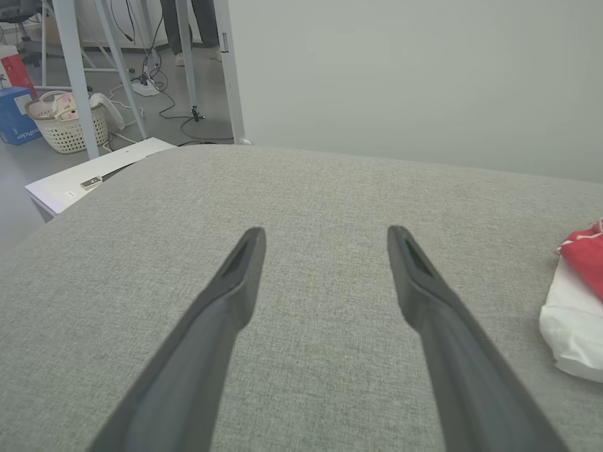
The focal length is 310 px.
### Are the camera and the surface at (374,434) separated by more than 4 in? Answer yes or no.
Yes.

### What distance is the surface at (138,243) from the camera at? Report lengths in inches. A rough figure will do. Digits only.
10

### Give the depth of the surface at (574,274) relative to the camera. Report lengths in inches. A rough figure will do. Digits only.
8

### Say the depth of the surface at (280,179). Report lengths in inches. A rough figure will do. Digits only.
12

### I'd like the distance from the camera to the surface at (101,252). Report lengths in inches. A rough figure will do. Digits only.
9

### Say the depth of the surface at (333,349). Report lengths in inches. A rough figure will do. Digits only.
7

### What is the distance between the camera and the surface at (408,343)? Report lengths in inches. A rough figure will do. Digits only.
7

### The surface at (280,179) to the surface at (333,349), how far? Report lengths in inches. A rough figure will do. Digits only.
7

